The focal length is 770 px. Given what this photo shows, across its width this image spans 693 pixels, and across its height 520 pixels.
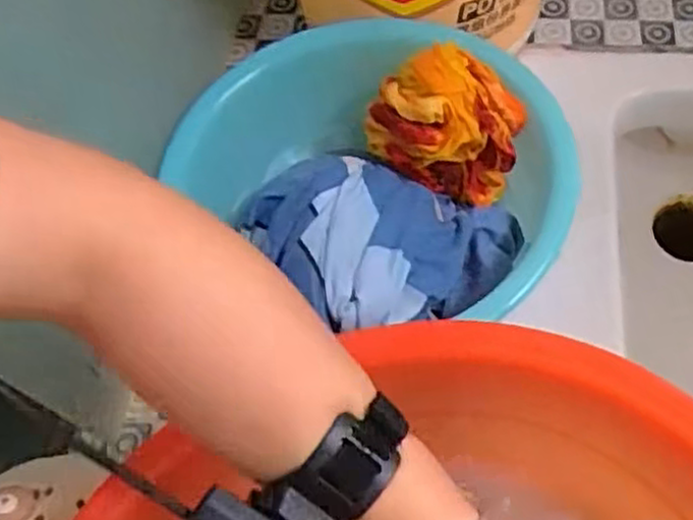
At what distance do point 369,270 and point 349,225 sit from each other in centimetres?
3.6

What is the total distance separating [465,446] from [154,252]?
30.8 centimetres

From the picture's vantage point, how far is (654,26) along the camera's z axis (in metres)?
0.760

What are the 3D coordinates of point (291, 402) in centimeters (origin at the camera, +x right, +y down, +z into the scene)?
(-2.1, 6.0, 34.1)

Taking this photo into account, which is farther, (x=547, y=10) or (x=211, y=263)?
(x=547, y=10)

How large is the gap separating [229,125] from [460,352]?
33.6 cm

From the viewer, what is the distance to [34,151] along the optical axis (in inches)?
12.29

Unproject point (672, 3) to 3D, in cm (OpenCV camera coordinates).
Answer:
(35.3, -27.9, 77.3)

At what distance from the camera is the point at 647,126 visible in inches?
29.23

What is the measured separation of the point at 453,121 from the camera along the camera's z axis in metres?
0.576

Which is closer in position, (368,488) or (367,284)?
(368,488)

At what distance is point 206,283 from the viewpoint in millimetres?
328

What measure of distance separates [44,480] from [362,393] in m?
0.324

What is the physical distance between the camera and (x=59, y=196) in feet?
0.999

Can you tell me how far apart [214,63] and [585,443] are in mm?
442

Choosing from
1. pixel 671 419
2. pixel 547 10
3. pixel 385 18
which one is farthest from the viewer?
pixel 547 10

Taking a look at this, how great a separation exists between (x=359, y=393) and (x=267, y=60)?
1.385 ft

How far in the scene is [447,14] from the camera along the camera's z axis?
0.663 meters

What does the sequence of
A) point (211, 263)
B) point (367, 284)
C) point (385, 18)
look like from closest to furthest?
point (211, 263) < point (367, 284) < point (385, 18)

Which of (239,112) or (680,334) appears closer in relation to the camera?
(239,112)

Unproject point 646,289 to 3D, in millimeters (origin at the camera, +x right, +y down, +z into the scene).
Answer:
(335, 34, 817)

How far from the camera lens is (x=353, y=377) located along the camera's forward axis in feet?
1.127

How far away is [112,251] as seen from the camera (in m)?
0.314
